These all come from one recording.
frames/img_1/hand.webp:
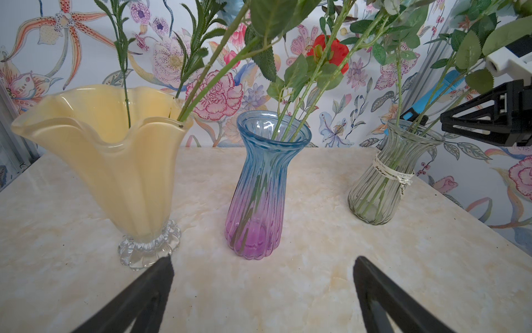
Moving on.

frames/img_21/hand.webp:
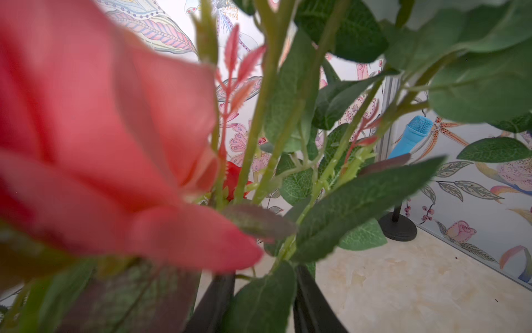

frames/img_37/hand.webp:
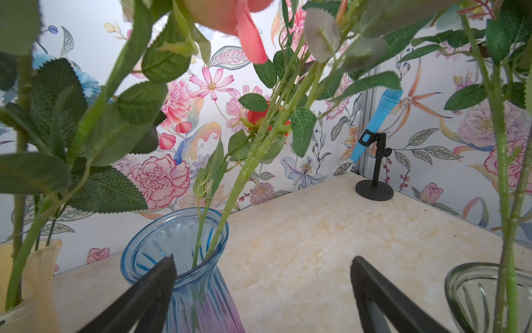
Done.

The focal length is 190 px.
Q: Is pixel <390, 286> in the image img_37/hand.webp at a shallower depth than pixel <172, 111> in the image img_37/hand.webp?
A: Yes
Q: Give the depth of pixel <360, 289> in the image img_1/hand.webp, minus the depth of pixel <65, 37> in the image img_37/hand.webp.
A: -9.8 inches
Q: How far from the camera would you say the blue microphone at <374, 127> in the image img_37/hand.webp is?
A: 22.4 inches
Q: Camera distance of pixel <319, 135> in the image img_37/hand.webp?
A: 26.6 inches
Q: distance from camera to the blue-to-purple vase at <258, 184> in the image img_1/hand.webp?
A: 10.2 inches
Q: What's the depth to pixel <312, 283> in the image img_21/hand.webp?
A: 2.9 inches
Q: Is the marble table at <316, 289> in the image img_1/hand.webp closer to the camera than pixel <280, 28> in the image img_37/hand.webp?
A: Yes
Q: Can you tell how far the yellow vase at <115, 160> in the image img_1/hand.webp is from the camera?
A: 6.6 inches
